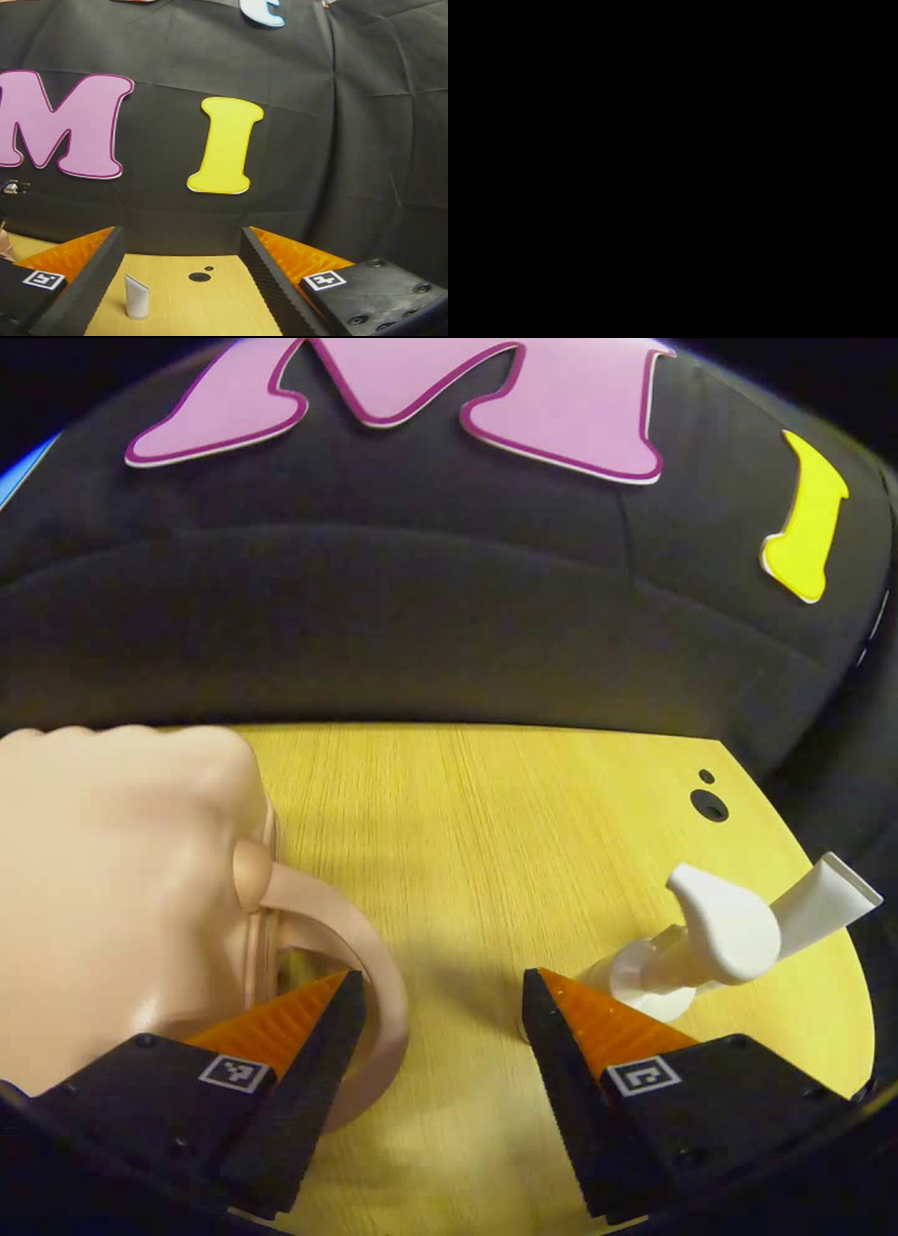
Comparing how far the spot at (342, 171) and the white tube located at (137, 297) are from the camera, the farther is the spot at (342, 171).
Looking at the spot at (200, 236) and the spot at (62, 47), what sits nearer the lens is the spot at (62, 47).
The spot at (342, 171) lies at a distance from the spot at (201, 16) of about 691 millimeters.
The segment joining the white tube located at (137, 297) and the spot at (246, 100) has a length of 556 millimeters.
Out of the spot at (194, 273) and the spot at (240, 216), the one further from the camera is the spot at (240, 216).
